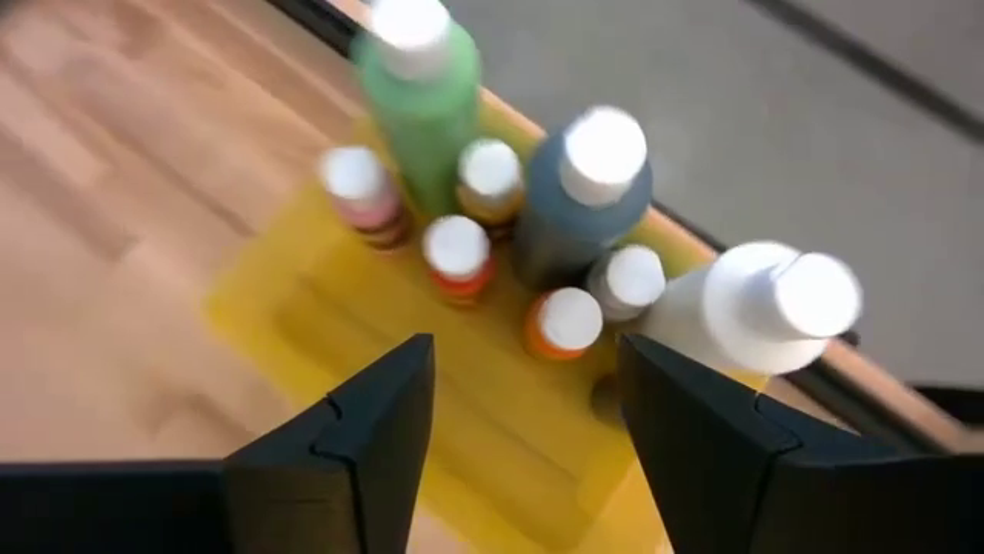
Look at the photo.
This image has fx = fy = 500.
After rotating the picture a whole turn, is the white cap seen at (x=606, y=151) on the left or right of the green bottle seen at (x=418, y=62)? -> Right.
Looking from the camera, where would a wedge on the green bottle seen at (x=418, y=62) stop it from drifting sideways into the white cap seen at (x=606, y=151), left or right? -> Right.
